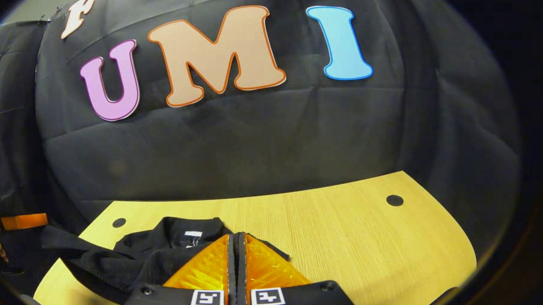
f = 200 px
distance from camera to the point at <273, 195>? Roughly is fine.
Around 23 inches.

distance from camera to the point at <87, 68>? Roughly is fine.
Around 16 inches.

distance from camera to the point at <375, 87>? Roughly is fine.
Around 21 inches.

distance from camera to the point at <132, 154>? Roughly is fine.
Around 22 inches.

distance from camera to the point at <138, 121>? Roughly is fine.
Around 20 inches.

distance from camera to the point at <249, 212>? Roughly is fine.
Around 20 inches.

